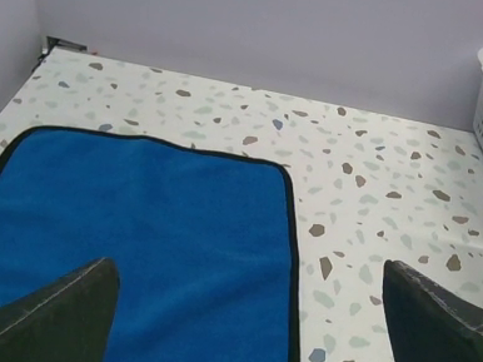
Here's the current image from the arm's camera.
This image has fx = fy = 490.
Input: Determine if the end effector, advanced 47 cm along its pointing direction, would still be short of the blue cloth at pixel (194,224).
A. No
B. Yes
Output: A. No
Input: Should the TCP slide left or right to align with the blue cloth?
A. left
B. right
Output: A. left
